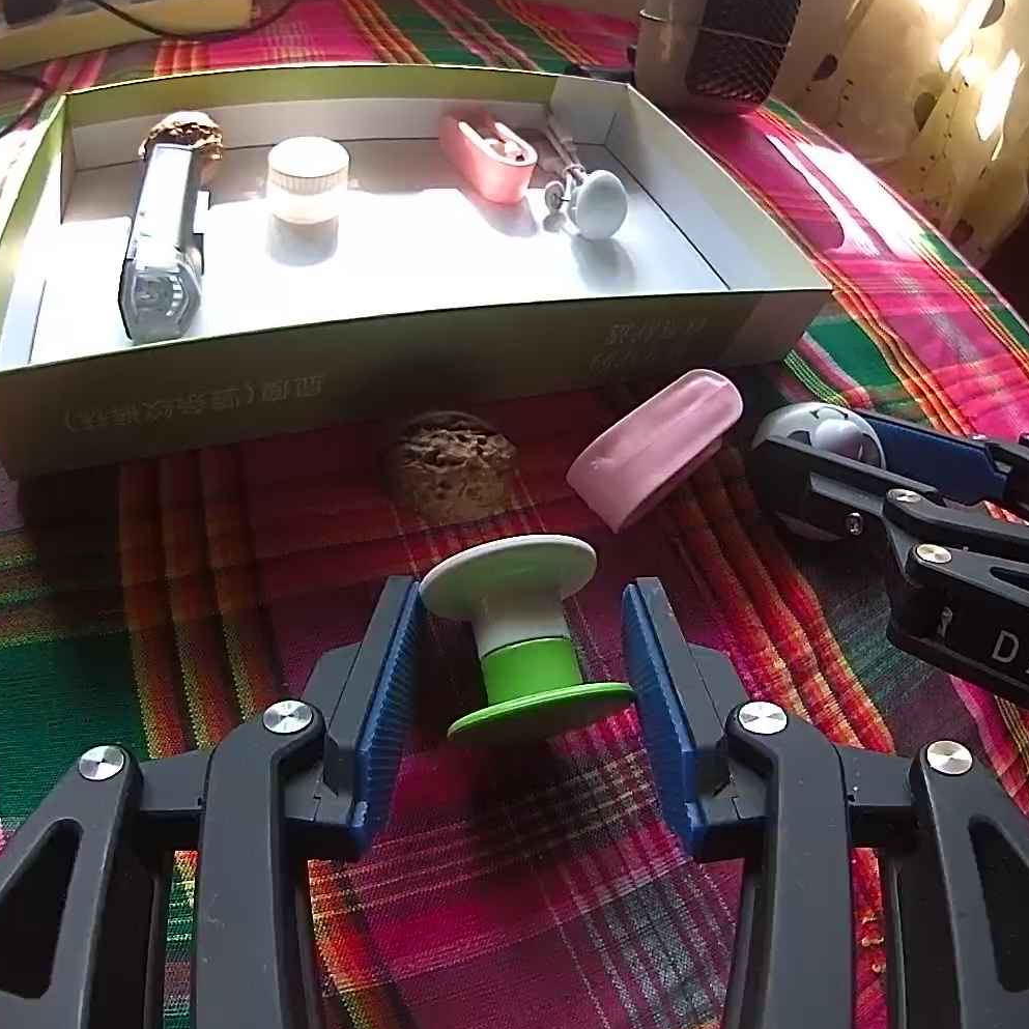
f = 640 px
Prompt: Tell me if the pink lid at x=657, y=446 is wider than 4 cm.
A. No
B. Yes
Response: A

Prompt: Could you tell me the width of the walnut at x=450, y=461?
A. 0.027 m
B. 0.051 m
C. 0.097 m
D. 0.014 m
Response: A

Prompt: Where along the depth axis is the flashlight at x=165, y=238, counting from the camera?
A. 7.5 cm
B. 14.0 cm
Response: B

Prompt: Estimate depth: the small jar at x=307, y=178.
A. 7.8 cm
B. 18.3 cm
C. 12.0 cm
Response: B

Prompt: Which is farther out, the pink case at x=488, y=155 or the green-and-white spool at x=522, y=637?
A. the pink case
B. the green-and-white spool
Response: A

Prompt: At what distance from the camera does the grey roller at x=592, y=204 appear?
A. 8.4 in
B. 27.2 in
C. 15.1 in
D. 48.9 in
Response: A

